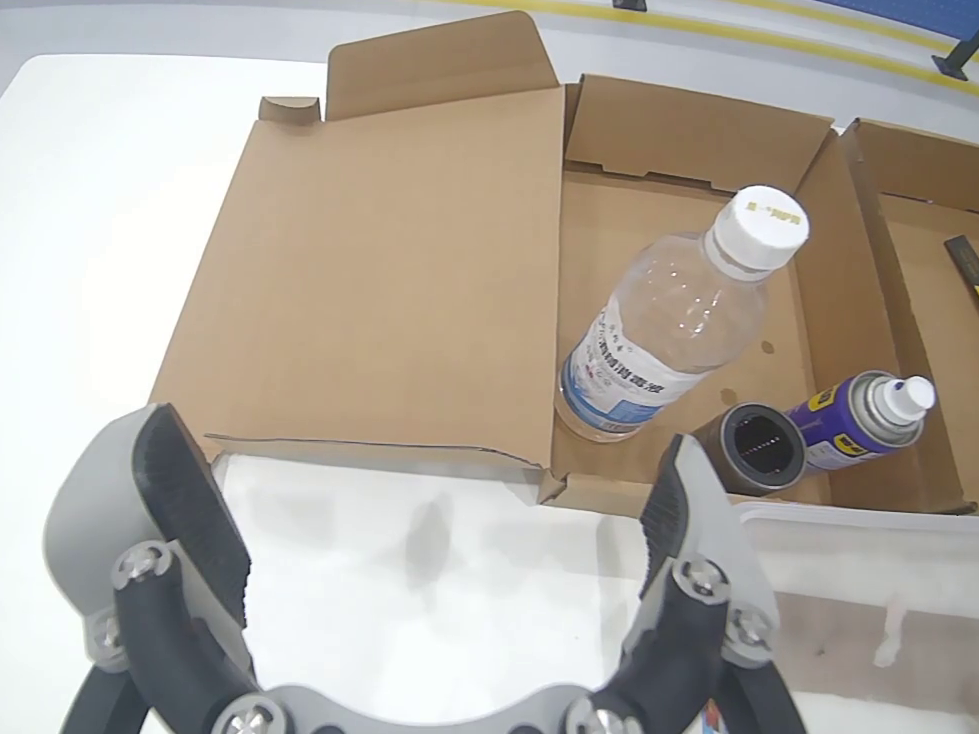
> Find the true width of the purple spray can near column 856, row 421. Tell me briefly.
43 mm or so.
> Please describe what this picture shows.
A two-fingered gripper is positioned over a white surface in front of an open cardboard box that holds several objects.
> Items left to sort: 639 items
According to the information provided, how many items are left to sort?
There are 639 items left to sort.
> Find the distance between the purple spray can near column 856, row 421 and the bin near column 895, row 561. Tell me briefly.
Around 147 mm.
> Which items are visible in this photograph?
The photograph shows open cardboard boxes, a clear plastic bottle, a spray can, a dark hollow cylinder and the two fingers of a gripper.
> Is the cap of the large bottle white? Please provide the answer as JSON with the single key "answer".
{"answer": "yes"}
